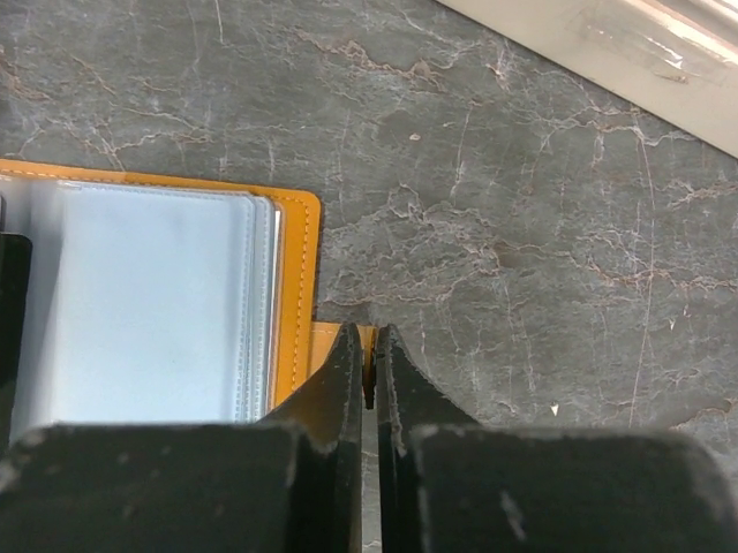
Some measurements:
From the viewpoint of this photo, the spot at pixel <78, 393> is 14.2 cm away.
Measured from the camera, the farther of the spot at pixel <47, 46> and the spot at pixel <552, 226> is the spot at pixel <552, 226>.
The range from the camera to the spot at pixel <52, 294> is 13.9 cm.
